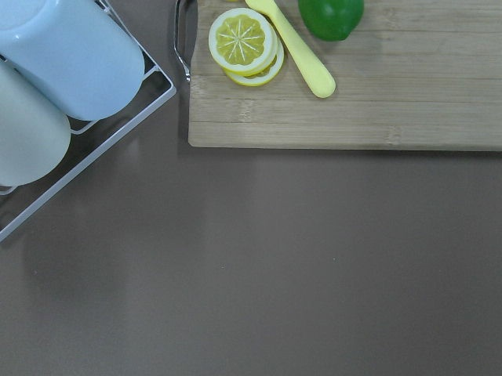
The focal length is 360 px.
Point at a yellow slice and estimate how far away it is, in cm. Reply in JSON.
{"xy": [243, 38], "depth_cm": 32.5}
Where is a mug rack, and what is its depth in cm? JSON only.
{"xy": [92, 137], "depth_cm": 35.1}
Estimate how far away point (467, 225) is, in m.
0.335
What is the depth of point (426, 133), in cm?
32.9
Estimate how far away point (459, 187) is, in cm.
33.8
